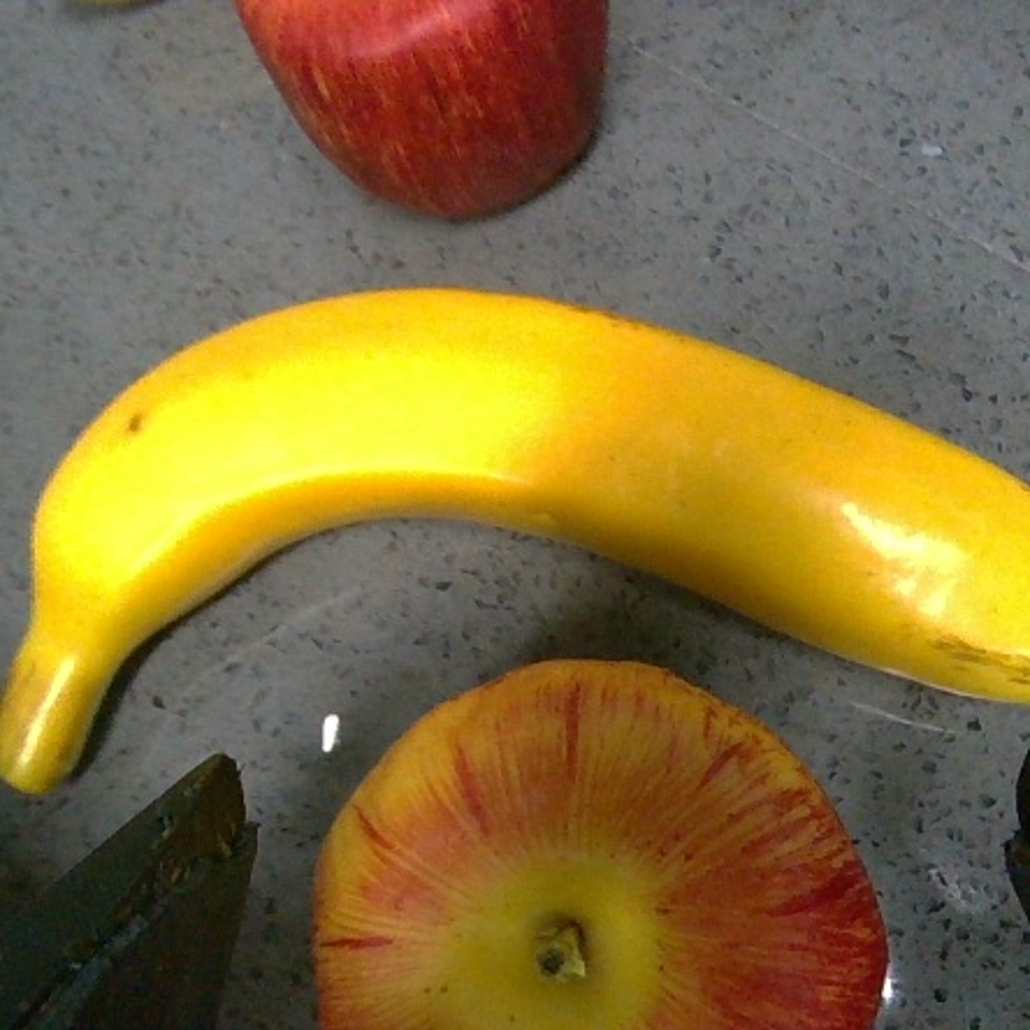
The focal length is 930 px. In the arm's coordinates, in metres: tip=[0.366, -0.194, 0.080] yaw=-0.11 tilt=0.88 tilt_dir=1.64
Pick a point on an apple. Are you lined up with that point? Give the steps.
Apple: at (599, 896)
Spot straight below the gripper: (609, 765)
Offset right in the image ≈ -0.002 m
Offset up in the image ≈ -0.013 m
Image right, in the arm's axes = (cos(yaw), sin(yaw)) = (cos(-0.11), sin(-0.11)) = (0.994, -0.110)
Image up, in the arm's axes = (-sin(yaw), cos(yaw)) = (0.110, 0.994)
Move = offset right × image right + offset up × image up = -0.002 × (0.994, -0.110) + (-0.013) × (0.110, 0.994) = (-0.003, -0.013) m
New position = tip + move = (0.366, -0.194) + (-0.003, -0.013) = (0.363, -0.207) m
Length of the move = √((-0.003)² + (-0.013)²) = 0.013 m
Lined up (within 0.02 m)? 0.013 < 0.02, so yes
